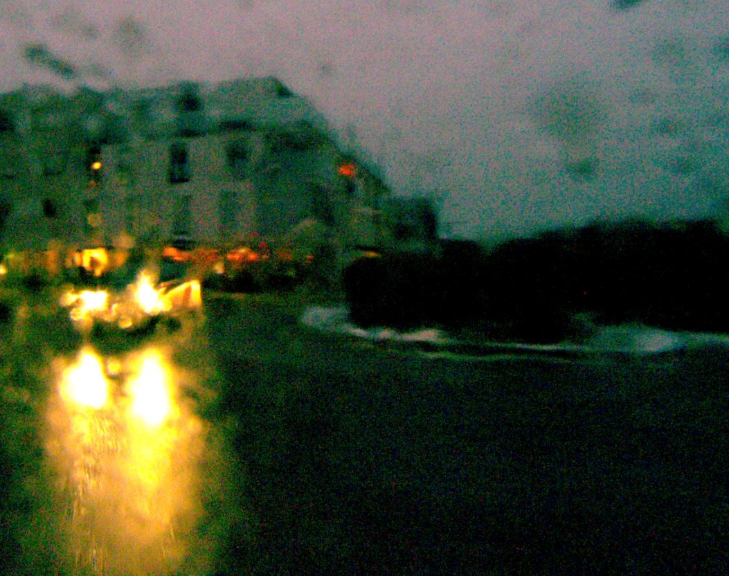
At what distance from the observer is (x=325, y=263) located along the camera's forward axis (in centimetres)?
3904

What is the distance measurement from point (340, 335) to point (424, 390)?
4.61 m

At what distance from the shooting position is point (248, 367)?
976 cm

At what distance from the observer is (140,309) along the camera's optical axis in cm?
1320

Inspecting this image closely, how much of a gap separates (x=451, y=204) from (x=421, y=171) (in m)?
24.9

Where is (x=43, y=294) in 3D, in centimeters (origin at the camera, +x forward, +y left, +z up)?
(2992, 1646, -41)

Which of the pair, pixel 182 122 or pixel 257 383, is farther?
pixel 182 122

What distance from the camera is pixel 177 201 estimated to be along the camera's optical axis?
3608 centimetres

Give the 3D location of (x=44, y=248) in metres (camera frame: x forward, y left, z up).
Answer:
(37.12, 20.42, 2.53)

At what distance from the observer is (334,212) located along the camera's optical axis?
126 ft

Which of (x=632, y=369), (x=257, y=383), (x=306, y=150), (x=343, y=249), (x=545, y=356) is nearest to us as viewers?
(x=257, y=383)

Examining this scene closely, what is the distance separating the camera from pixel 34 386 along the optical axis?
789 cm

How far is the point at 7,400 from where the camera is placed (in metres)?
7.00

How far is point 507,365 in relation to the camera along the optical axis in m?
9.55

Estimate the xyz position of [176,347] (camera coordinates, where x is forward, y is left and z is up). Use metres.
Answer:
(11.96, 3.66, -1.19)

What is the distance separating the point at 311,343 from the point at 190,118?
27.5 meters

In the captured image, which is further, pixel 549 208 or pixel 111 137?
pixel 111 137

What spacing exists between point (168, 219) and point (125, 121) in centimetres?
696

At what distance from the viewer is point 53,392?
761 cm

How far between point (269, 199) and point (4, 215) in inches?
609

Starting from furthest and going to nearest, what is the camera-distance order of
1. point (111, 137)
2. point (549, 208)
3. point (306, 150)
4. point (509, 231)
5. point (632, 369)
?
point (111, 137), point (306, 150), point (549, 208), point (509, 231), point (632, 369)

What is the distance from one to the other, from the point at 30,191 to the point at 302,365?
1381 inches

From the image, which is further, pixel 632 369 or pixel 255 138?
pixel 255 138
